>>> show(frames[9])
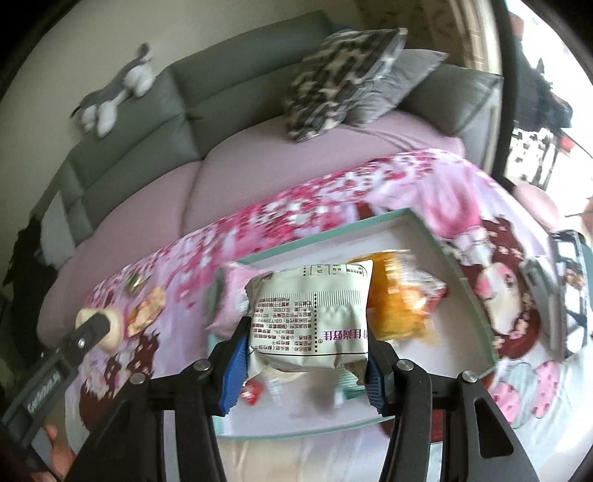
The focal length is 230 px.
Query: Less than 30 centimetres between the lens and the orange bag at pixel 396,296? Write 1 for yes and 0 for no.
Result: 1
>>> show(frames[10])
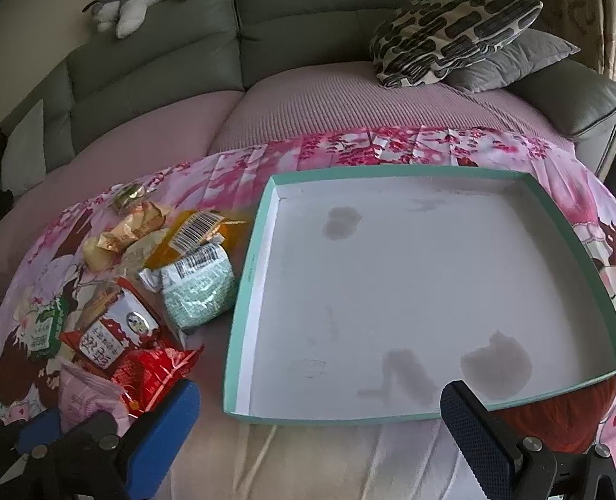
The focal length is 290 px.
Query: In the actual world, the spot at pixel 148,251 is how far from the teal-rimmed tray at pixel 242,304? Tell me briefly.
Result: Around 14.6 centimetres, point to point.
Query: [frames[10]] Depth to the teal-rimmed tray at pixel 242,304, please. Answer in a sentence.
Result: That's 19.5 centimetres.
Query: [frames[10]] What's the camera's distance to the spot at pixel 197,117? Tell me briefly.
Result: 65.5 centimetres.
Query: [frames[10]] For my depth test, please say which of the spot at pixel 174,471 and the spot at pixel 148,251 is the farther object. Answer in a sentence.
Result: The spot at pixel 148,251 is the more distant one.
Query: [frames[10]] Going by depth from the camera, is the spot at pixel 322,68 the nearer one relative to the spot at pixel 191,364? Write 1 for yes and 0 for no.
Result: 0
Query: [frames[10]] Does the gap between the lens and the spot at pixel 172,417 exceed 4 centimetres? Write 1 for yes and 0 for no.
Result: 1
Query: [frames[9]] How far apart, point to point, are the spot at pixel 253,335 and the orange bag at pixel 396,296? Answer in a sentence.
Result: They're about 12.6 centimetres apart.
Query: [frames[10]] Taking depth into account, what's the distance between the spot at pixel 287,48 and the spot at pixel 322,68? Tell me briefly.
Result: ~17.7 centimetres
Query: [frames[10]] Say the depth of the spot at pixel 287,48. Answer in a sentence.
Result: The spot at pixel 287,48 sits about 77.4 centimetres away.
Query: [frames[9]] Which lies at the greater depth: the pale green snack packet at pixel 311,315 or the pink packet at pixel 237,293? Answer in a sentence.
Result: It's the pink packet.
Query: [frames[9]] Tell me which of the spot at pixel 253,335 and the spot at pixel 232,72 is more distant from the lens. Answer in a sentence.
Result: It's the spot at pixel 232,72.
